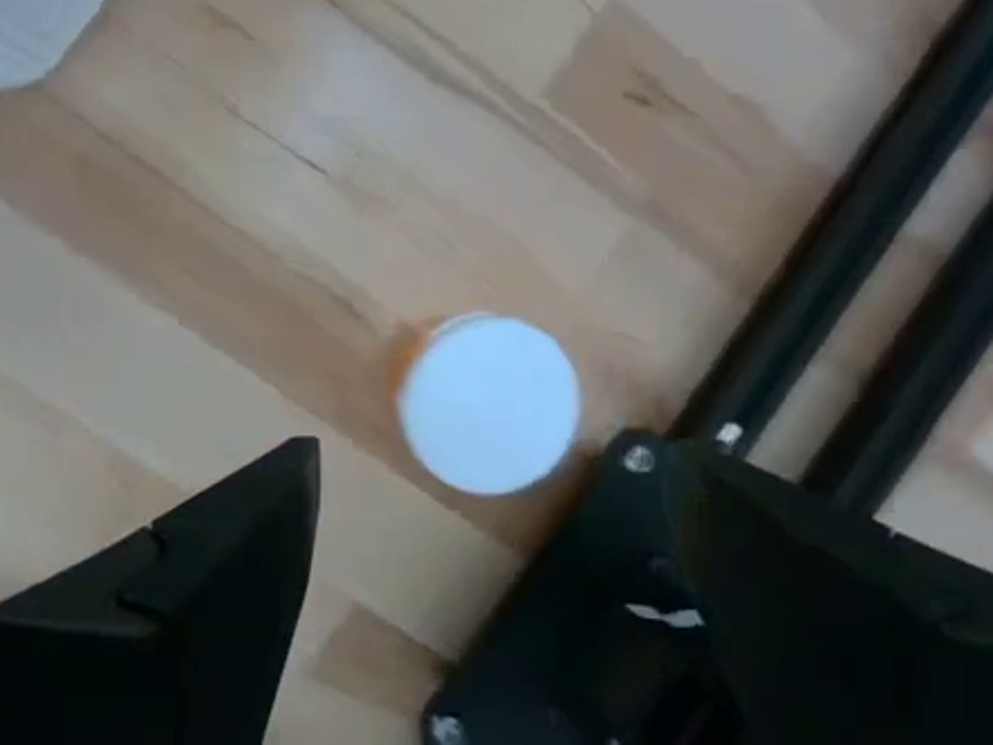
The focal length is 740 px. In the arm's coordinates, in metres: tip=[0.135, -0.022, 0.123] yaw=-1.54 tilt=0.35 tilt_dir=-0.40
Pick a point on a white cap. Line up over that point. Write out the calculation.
White cap: pixel (493, 382)
Where the gripper would land: (423, 404)
Offset right in the image ≈ 0.018 m
Offset up in the image ≈ 0.005 m
Image right, in the arm's axes = (cos(yaw), sin(yaw)) = (cos(-1.54), sin(-1.54)) = (0.031, -1.000)
Image up, in the arm's axes = (-sin(yaw), cos(yaw)) = (1.000, 0.031)
Move = offset right × image right + offset up × image up = 0.018 × (0.031, -1.000) + 0.005 × (1.000, 0.031) = (0.006, -0.018) m
Goal = tip + move = (0.135, -0.022) + (0.006, -0.018) = (0.141, -0.040) m
Distance to move = √(0.006² + (-0.018)²) = 0.019 m
Lined up before moving (within 0.02 m)? 0.019 < 0.02, so yes
